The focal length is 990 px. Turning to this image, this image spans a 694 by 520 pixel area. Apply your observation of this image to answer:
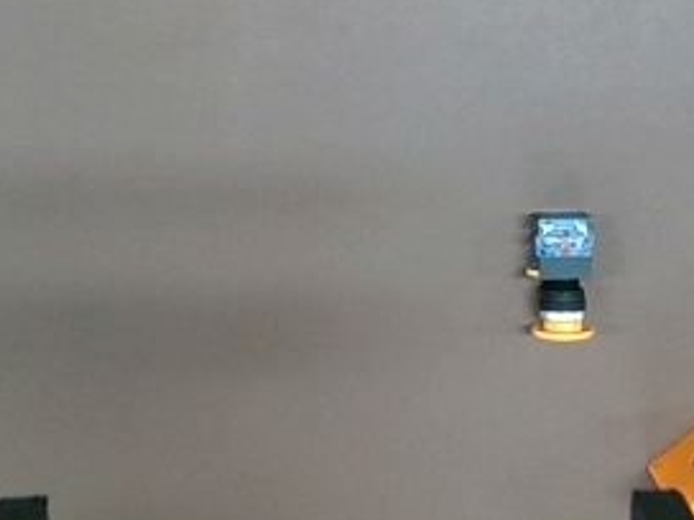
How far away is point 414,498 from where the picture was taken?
65.8 cm

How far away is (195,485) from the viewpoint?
665mm

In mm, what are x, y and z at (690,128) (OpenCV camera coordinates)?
(214, -82, 600)

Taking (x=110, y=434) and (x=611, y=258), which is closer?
(x=611, y=258)

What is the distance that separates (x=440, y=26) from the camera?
598 mm

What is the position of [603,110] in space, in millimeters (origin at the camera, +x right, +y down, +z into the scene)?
(160, -93, 601)

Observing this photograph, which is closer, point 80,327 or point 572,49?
point 572,49

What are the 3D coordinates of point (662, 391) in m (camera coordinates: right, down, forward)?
(0.202, 0.084, 0.633)

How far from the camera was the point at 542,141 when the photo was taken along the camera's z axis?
23.92 inches

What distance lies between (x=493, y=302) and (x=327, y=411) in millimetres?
128

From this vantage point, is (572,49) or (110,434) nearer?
(572,49)

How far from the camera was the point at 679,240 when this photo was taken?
2.013 feet

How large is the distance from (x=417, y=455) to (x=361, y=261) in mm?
132

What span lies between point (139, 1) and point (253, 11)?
0.07 meters

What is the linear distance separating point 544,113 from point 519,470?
23.1cm

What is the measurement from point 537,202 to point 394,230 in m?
0.09

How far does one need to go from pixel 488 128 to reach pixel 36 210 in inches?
11.40

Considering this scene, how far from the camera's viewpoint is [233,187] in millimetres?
626

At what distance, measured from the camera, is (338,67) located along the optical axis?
60.7cm

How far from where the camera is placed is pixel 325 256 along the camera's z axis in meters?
0.63

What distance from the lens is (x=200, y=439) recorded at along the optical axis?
2.160 feet
